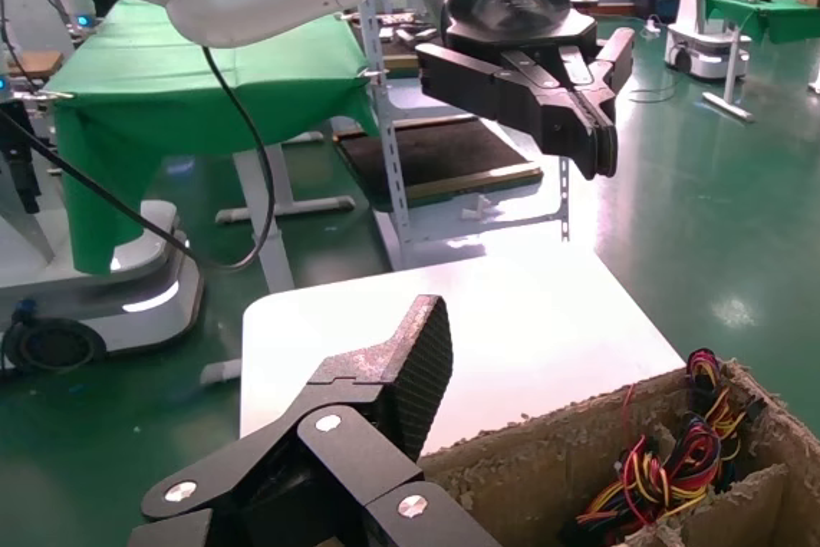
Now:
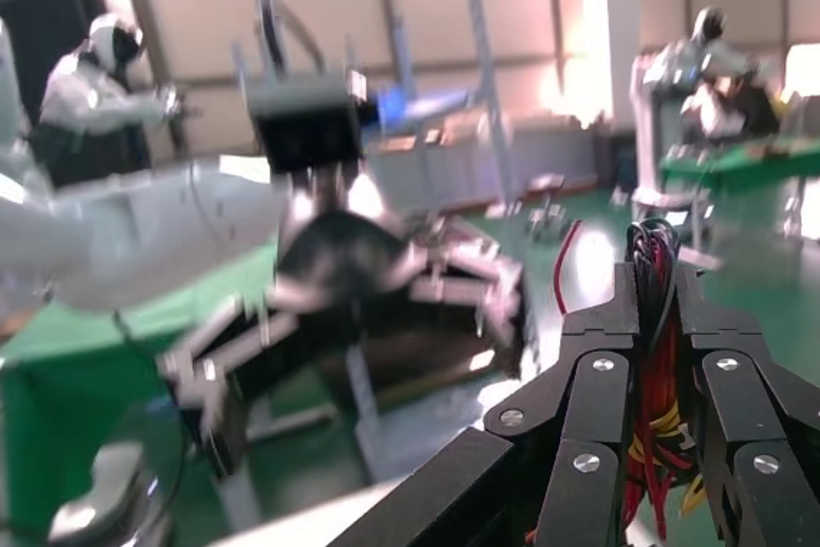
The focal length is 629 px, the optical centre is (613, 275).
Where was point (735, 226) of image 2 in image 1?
[769, 75]
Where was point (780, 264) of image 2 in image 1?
[807, 124]
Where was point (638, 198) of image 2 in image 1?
[675, 29]
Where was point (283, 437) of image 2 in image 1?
[306, 216]
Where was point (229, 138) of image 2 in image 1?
out of view
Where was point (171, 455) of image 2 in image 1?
[198, 220]
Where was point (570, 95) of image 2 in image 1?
out of view
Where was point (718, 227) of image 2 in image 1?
[751, 74]
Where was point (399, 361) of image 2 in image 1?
[424, 162]
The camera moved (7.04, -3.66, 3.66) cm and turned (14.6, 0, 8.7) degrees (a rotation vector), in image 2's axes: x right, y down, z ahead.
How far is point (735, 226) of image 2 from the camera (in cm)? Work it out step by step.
Same point in image 1: (769, 75)
Lens distortion: small
Without the rotation = (769, 75) rotated by (-14.6, 0, -8.7) degrees = (743, 221)
Parallax in x = 743 - 735 = 8 px, too small to triangulate
Estimated depth: about 467.1 cm
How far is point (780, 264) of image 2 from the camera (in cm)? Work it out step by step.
Same point in image 1: (807, 124)
Lens distortion: small
Without the rotation = (807, 124) rotated by (-14.6, 0, -8.7) degrees = (788, 260)
Parallax in x = 788 - 780 = 8 px, too small to triangulate
Estimated depth: about 379.9 cm
